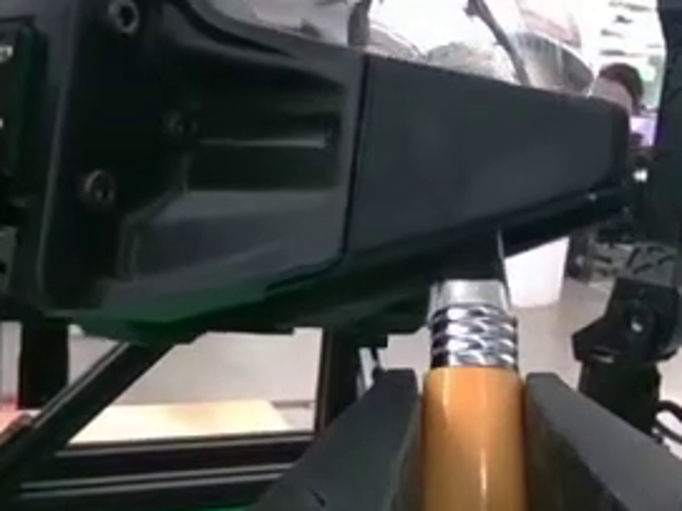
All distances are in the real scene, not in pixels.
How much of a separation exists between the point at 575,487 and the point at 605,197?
54 mm

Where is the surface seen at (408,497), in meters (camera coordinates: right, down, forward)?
(0.007, 0.024, 0.080)

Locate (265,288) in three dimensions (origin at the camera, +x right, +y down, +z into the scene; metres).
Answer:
(-0.011, 0.005, 0.123)

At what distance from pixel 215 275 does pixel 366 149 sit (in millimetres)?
30

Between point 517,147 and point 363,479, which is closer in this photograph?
point 363,479

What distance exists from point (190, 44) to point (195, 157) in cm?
1.7

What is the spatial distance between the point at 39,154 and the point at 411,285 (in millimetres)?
58

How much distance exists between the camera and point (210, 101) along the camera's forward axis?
0.127m

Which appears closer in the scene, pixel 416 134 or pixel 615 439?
pixel 615 439

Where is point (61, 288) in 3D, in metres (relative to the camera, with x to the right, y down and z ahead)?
(-0.041, 0.005, 0.123)

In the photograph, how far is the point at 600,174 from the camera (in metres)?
0.116

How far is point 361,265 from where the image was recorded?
11.7 cm

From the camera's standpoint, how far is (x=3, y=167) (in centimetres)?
12.7

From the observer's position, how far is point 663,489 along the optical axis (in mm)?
69

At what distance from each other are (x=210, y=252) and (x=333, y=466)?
5.7 cm

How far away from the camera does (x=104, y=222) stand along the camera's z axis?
0.412 feet

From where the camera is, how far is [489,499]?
0.091m

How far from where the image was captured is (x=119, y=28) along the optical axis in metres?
0.121

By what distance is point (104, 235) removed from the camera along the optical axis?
0.126 meters

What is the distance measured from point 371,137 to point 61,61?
4.6cm
